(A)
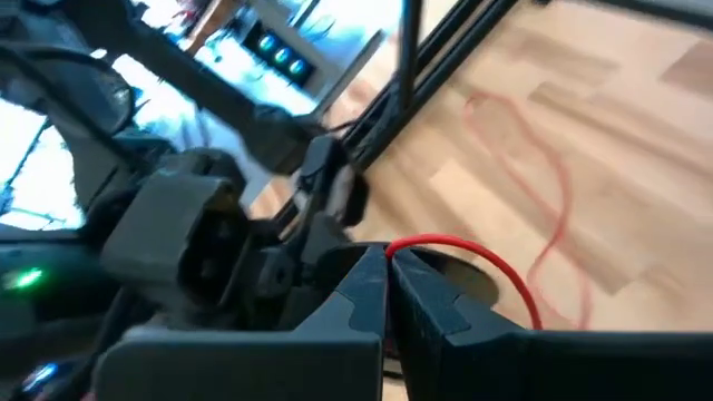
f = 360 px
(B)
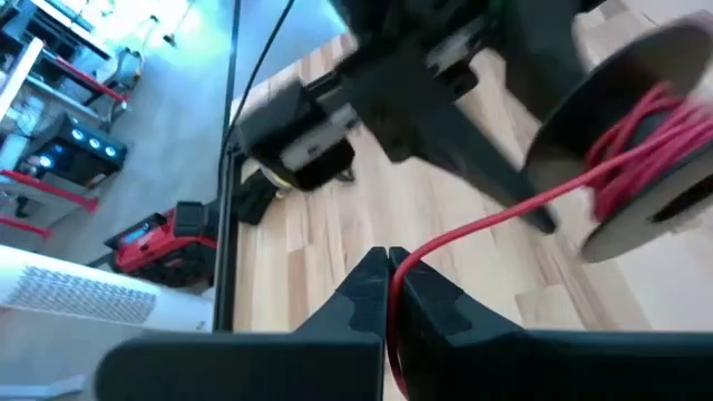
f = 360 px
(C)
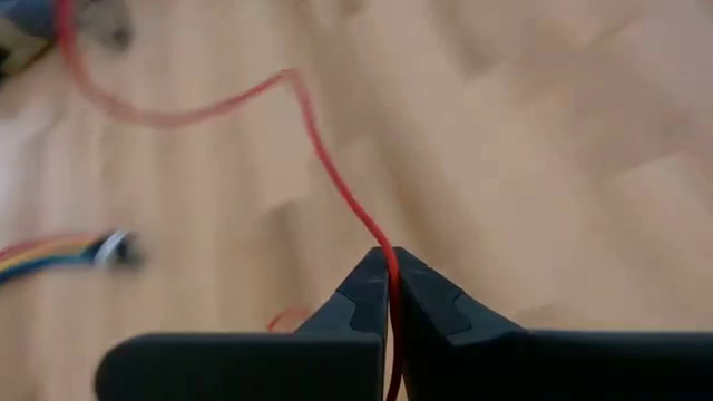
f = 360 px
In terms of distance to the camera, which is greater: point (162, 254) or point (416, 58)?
point (416, 58)

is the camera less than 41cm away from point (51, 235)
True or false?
True

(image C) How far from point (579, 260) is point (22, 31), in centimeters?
57.5

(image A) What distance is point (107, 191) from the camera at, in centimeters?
21.9

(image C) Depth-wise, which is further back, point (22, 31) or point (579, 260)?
point (22, 31)

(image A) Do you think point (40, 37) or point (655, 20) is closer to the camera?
point (40, 37)

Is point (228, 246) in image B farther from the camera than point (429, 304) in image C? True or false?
True

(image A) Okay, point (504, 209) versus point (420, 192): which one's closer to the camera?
point (504, 209)

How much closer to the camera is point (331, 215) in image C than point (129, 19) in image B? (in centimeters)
411.4

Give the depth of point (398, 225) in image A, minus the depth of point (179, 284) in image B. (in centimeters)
-135.1

